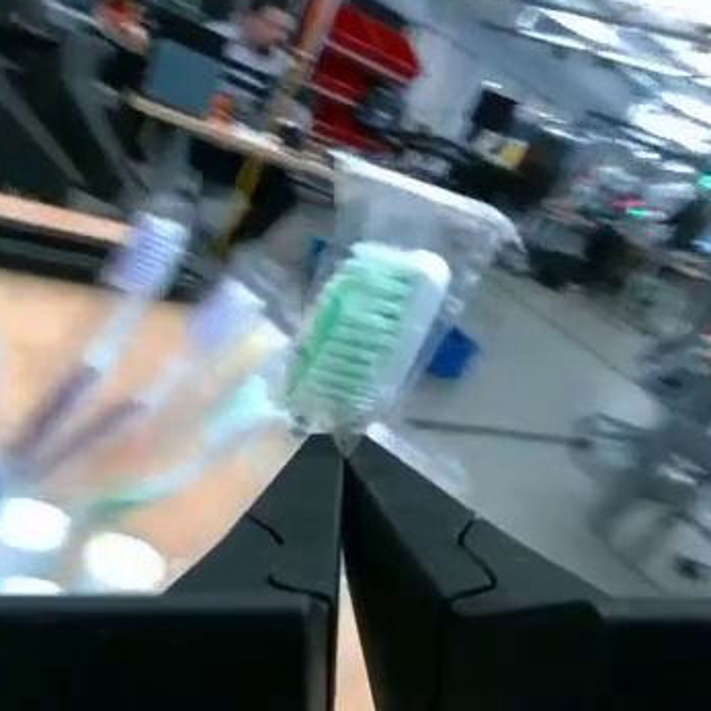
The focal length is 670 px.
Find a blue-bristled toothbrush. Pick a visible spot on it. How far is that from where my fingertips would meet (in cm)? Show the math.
Where the fingertips would meet: pixel (334, 459), depth ~ 10.9 cm
Blue-bristled toothbrush: pixel (142, 267), depth ~ 25.6 cm
Ahead = object depth - fingertip depth = 25.6 - 10.9 = 14.7 cm
Right of the fingertips ~ -6.0 cm
Down from the fingertips ~ -4.9 cm
Straight-line distance = sqrt(ahead**2 + right**2 + down**2) = sqrt(14.7**2 + (-6.0)**2 + (-4.9)**2) = 16.6 cm
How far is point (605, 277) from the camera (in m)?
5.32
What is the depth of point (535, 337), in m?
4.63
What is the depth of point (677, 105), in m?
4.92
